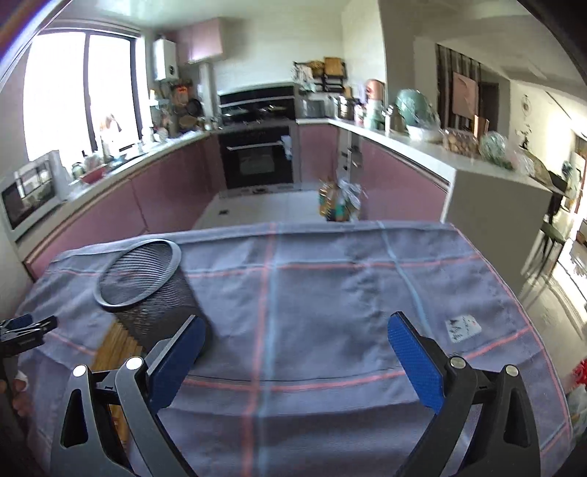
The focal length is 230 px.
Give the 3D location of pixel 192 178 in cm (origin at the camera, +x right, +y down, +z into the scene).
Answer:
(-86.0, -63.5, 169.1)

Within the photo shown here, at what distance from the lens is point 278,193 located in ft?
7.71

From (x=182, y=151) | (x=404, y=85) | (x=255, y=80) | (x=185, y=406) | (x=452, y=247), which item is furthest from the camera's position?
(x=255, y=80)

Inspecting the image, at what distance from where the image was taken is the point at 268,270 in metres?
0.27

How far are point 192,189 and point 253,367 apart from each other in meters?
1.83

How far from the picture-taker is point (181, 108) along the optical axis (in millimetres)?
1978

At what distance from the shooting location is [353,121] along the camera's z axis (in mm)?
1625

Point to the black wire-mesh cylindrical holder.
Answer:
[147, 290]

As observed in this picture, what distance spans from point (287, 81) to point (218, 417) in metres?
2.84

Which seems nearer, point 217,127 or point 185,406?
point 185,406

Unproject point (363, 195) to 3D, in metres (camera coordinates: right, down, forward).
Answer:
(0.412, -0.355, 1.281)

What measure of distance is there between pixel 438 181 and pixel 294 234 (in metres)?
0.44

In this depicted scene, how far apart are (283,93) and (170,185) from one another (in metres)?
1.67

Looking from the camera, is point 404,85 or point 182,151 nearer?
point 404,85

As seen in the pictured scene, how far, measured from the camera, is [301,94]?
6.982 feet

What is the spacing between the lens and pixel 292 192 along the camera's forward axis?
2.33 m

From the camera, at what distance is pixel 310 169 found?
2.22 meters

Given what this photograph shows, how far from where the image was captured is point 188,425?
125 mm
